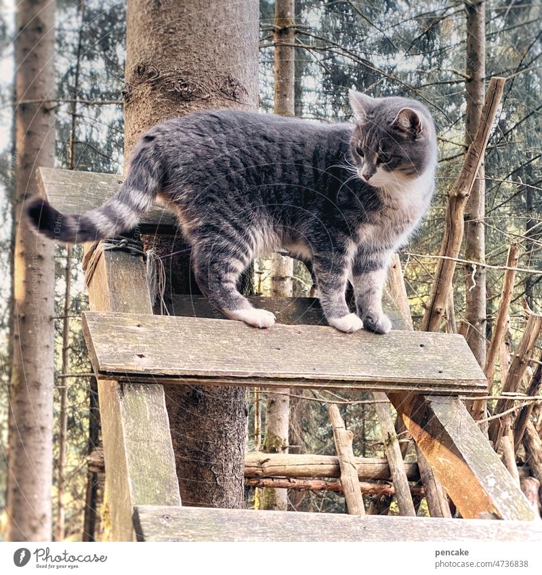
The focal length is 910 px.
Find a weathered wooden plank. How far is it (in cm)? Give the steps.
Location: (276, 355)
Endpoints: (89, 342), (482, 372)
Apparent size = √((482 − 89)² + (372 − 342)²) = 394 px
True size ≈ 51.2 cm
Distance = focal length × true size / apparent size = 910 × 51.2 / 394 = 118.3 cm
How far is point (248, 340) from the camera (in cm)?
119.5
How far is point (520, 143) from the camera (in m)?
1.442
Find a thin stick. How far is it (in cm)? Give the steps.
Location: (458, 208)
Endpoints: (427, 330), (496, 78)
Apparent size = √((496 − 427)² + (330 − 78)²) = 261 px
True size ≈ 42.0 cm
Distance = focal length × true size / apparent size = 910 × 42.0 / 261 = 146.4 cm
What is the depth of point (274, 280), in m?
1.781
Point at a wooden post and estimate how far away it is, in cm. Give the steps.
Location: (132, 406)
Endpoints: (116, 252), (134, 538)
Apparent size = √((134 − 116)² + (538 − 252)²) = 287 px
True size ≈ 33.8 cm
Distance = focal length × true size / apparent size = 910 × 33.8 / 287 = 107.2 cm
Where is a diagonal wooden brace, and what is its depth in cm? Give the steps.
Location: (461, 458)
Endpoints: (395, 393), (525, 520)
Apparent size = √((525 − 395)² + (520 − 393)²) = 182 px
True size ≈ 23.5 cm
Distance = focal length × true size / apparent size = 910 × 23.5 / 182 = 117.5 cm
